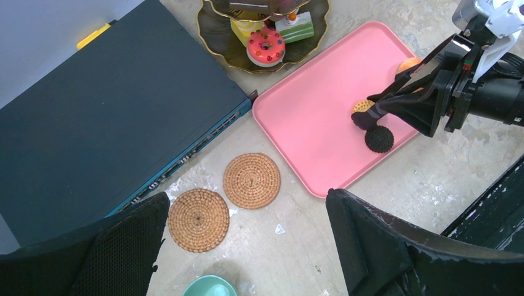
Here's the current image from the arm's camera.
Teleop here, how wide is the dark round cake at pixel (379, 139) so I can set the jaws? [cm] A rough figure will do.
Best guess: 5 centimeters.

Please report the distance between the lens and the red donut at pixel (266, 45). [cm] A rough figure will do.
I'd estimate 46 centimeters.

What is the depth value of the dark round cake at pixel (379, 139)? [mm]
Its depth is about 461 millimeters.

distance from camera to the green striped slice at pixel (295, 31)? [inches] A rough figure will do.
19 inches or so.

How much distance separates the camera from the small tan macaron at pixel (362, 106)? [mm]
Around 467 millimeters.

